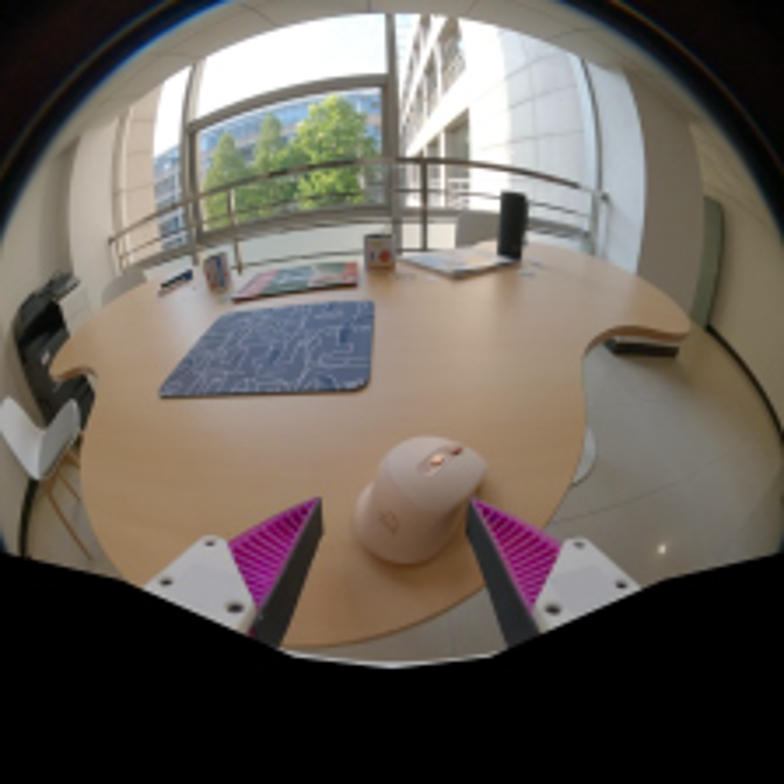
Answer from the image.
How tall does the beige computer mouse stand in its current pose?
About 0.044 meters

